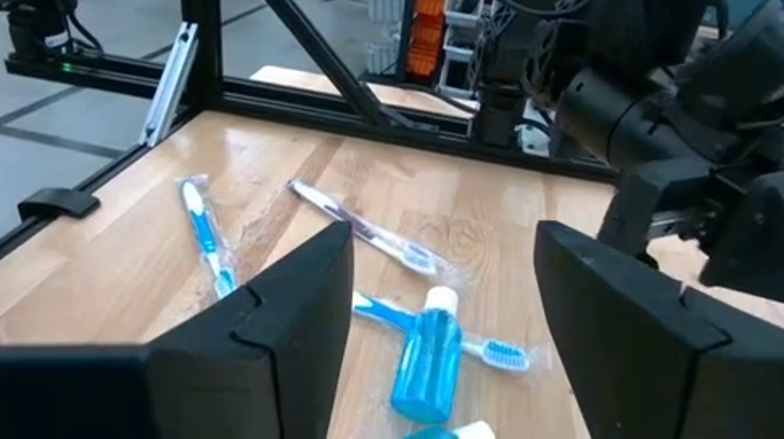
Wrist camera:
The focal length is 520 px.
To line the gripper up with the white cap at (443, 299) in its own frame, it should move 2.4 centimeters to the right and 16.8 centimeters down.
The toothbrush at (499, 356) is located 26.6 centimeters from the end effector's fingertips.
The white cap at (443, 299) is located 26.7 centimeters from the end effector's fingertips.
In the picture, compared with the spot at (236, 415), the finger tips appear higher.
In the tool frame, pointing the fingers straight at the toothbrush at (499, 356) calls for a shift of 5.9 centimeters to the right and 19.0 centimeters down.
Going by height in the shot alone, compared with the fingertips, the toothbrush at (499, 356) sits lower.
